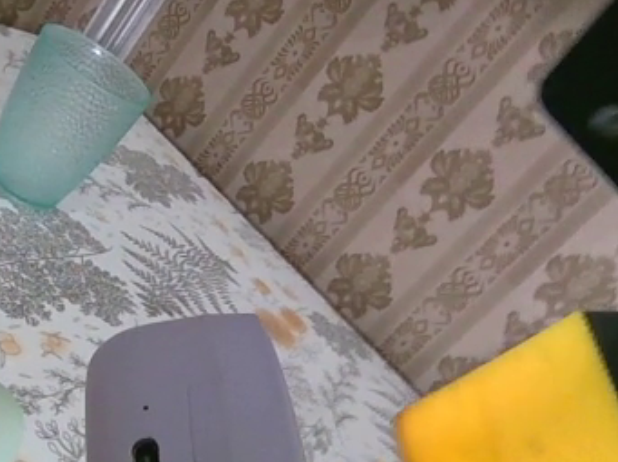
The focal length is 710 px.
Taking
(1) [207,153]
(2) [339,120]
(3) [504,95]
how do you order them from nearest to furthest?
(3) [504,95]
(2) [339,120]
(1) [207,153]

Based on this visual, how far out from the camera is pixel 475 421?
0.14m

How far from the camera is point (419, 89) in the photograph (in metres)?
0.70

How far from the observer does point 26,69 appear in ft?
1.31

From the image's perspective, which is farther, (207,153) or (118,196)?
(207,153)

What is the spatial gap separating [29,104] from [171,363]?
0.36m

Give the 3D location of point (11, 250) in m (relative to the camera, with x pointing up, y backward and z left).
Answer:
(-0.011, -0.385, 0.170)

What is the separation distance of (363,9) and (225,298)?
342 millimetres

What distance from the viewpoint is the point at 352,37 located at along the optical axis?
0.72 m

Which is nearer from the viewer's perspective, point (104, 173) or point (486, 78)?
point (104, 173)

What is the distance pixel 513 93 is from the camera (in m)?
0.67

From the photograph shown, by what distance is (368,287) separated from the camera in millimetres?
724

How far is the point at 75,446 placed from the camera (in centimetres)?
30.3

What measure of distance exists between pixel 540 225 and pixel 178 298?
355mm

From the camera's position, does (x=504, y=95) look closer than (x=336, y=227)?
Yes

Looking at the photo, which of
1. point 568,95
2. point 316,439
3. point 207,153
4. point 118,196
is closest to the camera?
point 568,95

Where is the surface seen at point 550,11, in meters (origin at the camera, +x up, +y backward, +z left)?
(0.190, -0.661, -0.207)

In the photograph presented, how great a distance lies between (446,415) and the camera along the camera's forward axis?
0.14 metres

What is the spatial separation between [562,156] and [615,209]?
0.06 m

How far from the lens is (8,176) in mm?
416

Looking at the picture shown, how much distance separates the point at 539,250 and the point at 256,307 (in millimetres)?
274

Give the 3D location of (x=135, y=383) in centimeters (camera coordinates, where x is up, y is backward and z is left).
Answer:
(-1.8, -8.1, 2.1)

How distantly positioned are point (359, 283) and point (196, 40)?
319 millimetres
